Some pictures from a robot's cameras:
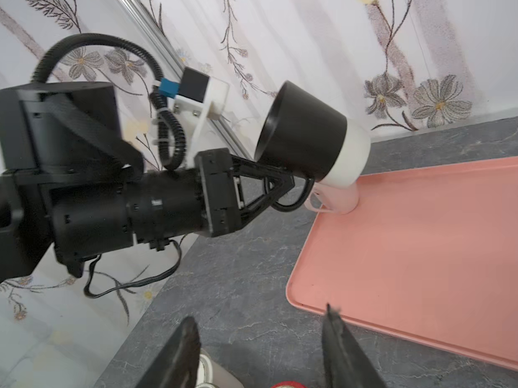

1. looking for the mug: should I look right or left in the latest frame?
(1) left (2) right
2
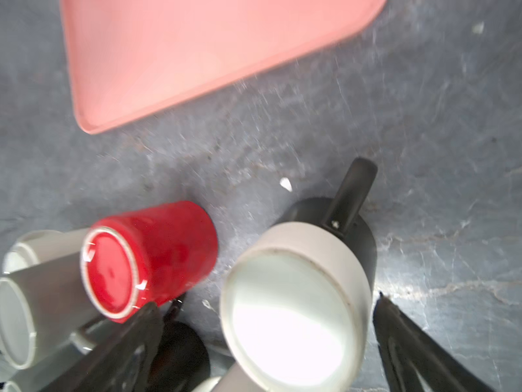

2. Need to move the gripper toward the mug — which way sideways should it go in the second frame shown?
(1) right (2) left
2
